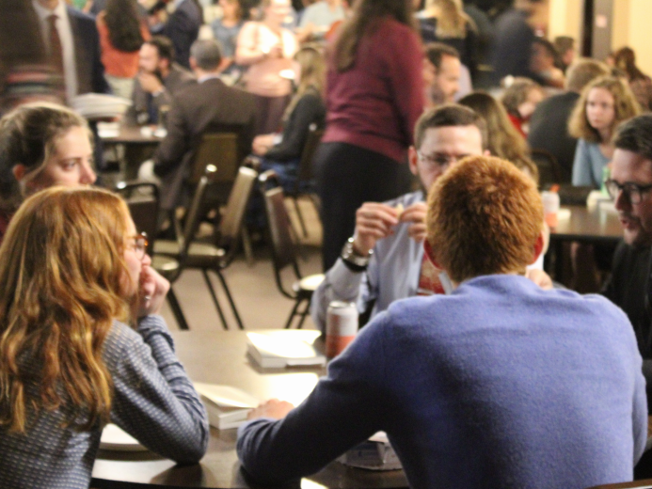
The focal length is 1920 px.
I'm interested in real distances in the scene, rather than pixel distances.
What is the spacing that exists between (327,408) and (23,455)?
1.89 ft

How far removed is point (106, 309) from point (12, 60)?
13.0 ft

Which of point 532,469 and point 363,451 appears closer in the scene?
point 532,469

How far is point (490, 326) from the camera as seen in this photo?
275 centimetres

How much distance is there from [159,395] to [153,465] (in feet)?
0.60

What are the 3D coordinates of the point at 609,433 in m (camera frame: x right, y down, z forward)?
(0.42, 0.28, 2.82)

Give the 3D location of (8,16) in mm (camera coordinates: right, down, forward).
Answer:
(-1188, -855, 7206)

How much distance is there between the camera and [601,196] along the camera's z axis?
9278 mm

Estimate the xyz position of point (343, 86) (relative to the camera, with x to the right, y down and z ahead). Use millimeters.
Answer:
(81, -716, 8710)

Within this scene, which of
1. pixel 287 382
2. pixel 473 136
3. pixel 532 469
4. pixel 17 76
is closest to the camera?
pixel 532 469

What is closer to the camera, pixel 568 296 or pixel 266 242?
pixel 568 296

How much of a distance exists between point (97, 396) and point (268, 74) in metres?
12.0

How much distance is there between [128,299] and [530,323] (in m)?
1.12

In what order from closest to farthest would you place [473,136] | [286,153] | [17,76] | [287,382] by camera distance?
[287,382] → [473,136] → [17,76] → [286,153]

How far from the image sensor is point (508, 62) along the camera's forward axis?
43.7ft

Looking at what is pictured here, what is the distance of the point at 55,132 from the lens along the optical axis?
5.81 metres

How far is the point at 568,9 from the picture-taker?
26.3m

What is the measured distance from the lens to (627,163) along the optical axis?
14.7ft

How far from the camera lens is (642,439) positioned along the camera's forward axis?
3.17 meters

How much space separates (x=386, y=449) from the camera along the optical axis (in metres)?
3.42

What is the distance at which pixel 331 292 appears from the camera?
521cm

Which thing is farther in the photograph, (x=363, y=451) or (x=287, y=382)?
(x=287, y=382)

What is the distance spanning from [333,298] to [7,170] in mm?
1165
